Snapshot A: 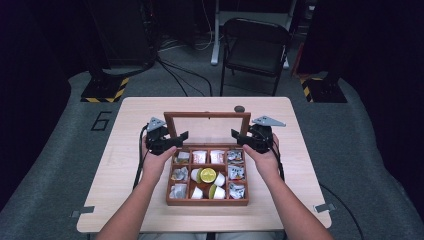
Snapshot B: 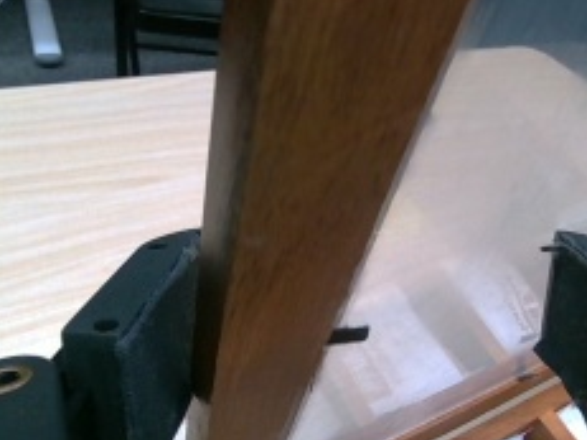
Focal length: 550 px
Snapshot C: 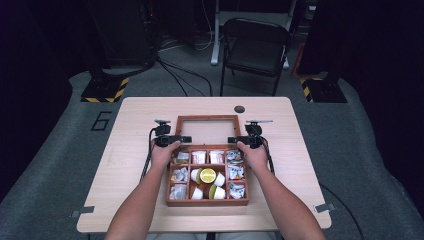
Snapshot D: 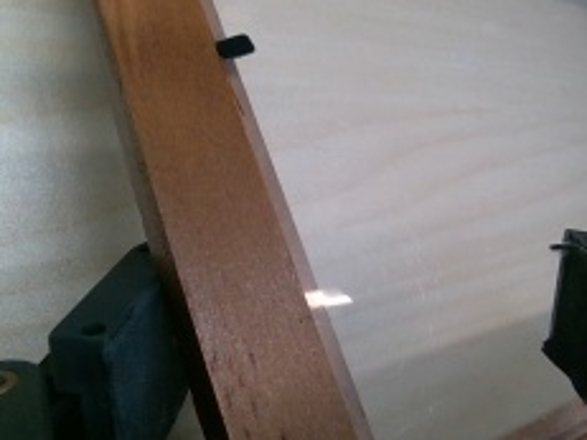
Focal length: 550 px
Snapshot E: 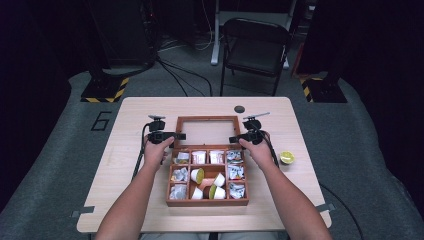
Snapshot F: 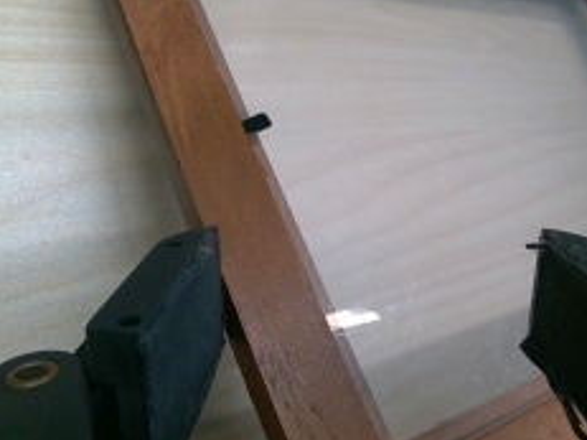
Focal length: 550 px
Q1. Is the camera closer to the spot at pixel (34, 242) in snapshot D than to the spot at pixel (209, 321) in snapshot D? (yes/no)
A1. no

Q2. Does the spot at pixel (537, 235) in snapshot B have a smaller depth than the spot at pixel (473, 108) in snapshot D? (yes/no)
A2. yes

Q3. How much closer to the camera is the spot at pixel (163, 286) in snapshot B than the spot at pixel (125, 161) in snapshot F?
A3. 0.066 m

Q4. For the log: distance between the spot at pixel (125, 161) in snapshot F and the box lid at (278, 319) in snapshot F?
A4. 0.066 m

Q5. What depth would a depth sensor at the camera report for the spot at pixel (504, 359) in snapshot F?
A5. 0.176 m

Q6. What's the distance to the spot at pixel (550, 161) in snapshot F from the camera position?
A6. 0.230 m

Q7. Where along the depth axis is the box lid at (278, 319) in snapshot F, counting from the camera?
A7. 0.103 m

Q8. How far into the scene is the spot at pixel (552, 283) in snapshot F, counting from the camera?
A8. 0.091 m

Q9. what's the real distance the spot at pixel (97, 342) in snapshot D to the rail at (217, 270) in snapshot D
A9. 0.016 m

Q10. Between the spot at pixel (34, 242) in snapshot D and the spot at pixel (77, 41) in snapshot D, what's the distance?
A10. 0.045 m

